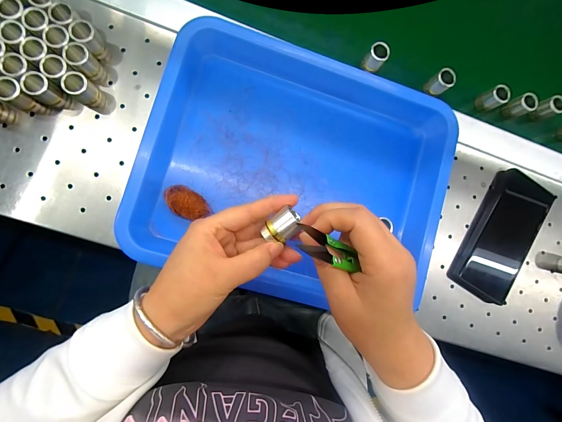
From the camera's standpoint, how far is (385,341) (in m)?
0.184

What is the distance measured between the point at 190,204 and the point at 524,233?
1.342 feet

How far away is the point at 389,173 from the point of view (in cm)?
33.2

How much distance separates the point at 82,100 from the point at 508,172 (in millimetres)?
507

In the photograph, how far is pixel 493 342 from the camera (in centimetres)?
34.4

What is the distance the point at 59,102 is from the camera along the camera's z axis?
282mm

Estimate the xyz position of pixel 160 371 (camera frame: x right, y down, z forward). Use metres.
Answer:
(-0.099, 0.132, 0.223)

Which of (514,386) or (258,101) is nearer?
(258,101)

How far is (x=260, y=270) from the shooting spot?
0.199 meters

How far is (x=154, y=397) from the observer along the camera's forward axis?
194mm

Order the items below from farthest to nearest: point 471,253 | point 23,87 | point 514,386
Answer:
point 514,386, point 471,253, point 23,87

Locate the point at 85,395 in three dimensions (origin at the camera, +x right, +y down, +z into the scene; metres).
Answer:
(-0.134, 0.127, 0.186)

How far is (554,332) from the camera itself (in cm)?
35.8

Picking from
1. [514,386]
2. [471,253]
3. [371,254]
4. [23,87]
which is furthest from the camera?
[514,386]

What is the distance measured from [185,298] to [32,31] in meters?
0.298

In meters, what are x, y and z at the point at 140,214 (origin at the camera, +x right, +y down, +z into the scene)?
(-0.141, 0.004, 0.273)

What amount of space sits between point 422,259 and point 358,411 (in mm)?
167

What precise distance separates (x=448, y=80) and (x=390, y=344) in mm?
315

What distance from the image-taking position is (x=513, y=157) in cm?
36.9

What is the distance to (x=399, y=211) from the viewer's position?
328mm

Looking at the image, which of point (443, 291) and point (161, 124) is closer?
point (161, 124)

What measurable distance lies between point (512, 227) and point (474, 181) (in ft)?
0.238
